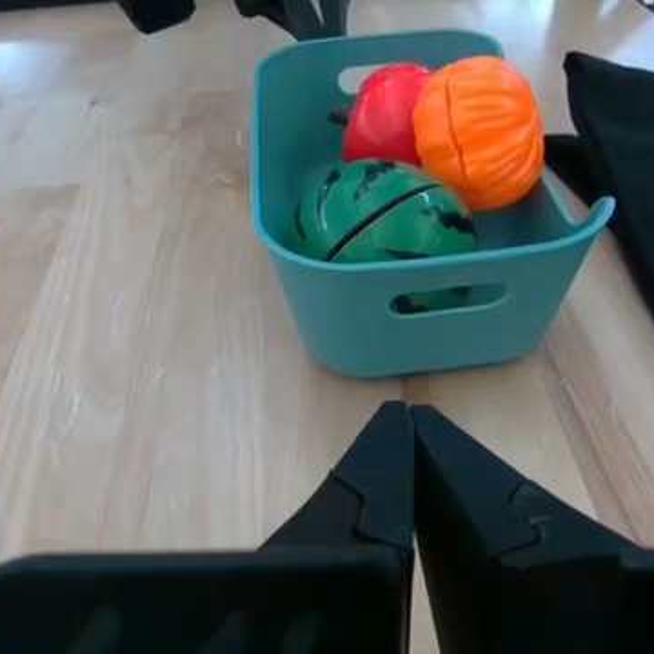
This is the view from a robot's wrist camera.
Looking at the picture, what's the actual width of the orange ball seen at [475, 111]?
Just about 4.1 cm.
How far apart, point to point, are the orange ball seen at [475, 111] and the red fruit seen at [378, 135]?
I'd say 4.7 cm.
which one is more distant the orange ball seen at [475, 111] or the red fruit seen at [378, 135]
The more distant is the red fruit.
